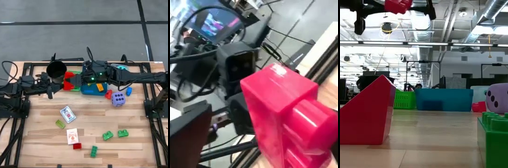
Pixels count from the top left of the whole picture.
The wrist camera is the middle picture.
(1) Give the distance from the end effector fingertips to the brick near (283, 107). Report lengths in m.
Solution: It measures 0.036 metres.
